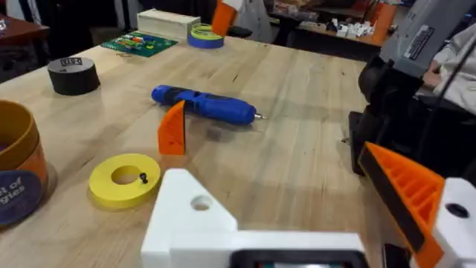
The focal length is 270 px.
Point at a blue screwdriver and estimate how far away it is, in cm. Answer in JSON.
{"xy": [230, 110], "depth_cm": 48.6}
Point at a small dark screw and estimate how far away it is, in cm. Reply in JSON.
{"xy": [143, 175], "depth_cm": 35.2}
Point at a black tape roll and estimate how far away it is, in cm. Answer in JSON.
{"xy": [73, 74], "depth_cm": 52.1}
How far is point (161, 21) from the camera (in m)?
0.896
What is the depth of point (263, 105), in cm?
58.3
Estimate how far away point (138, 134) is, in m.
0.458
